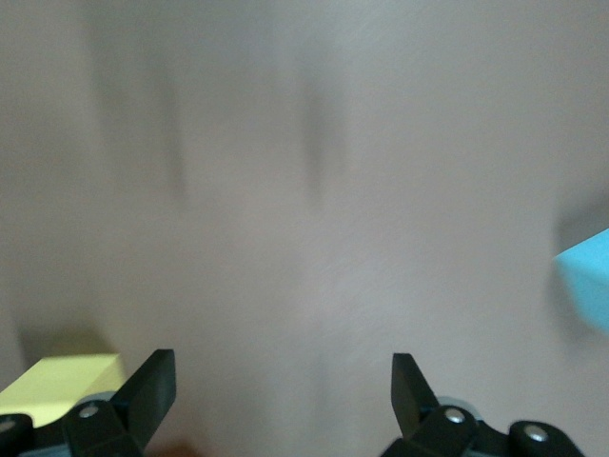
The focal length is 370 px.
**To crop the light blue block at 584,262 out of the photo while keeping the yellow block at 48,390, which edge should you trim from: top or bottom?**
top

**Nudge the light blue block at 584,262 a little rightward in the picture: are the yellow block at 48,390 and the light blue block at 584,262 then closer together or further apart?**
further apart

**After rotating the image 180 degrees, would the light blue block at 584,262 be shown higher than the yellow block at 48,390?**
no

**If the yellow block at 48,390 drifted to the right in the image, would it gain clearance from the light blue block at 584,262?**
no

